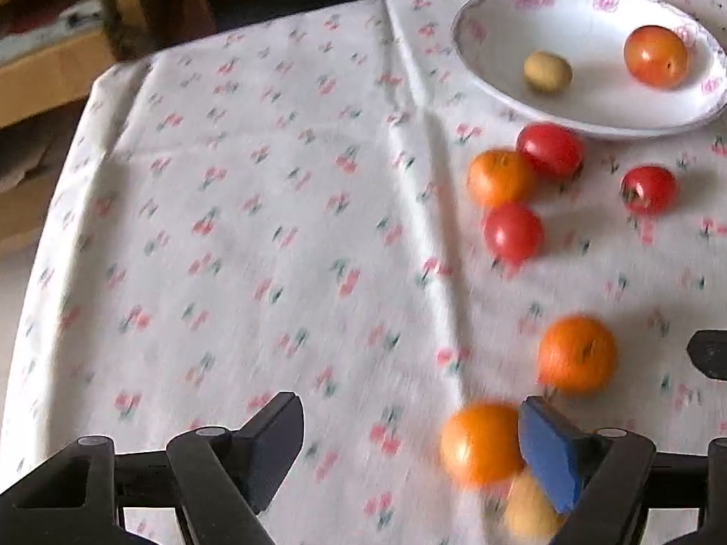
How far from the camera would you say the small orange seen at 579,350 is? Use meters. about 0.199 m
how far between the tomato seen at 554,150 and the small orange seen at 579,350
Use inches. about 4.5 in
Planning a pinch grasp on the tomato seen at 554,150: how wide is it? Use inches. about 1.4 in
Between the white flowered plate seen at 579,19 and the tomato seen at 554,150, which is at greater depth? the white flowered plate
